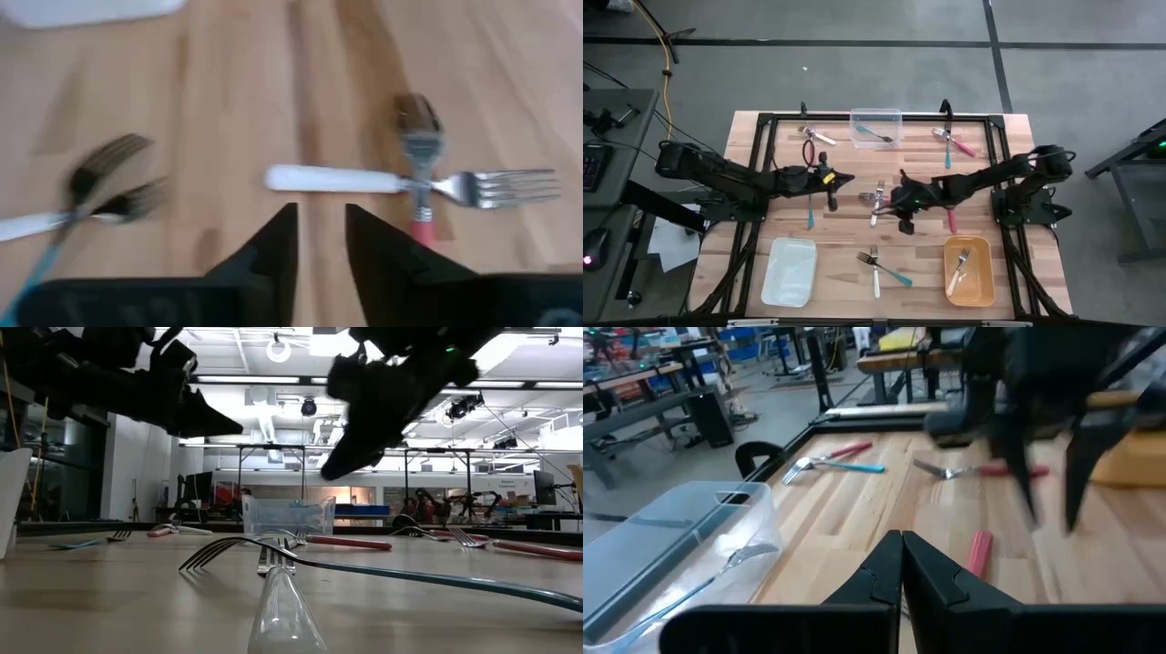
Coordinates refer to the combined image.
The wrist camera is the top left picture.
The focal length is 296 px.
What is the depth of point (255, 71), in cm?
24.3
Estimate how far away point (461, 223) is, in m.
0.178
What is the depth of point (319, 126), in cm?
21.6
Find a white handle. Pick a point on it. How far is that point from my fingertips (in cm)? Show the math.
Where the fingertips would meet: at (325, 213), depth ≈ 10.9 cm
White handle: at (333, 178), depth ≈ 19.1 cm
Forward = object depth − fingertip depth = 19.1 − 10.9 = 8.2 cm
Right of the fingertips ≈ 1.3 cm
Down from the fingertips ≈ -0.9 cm
Straight-line distance = √(forward² + right² + down²) = √(8.2² + 1.3² + (-0.9)²) = 8.4 cm
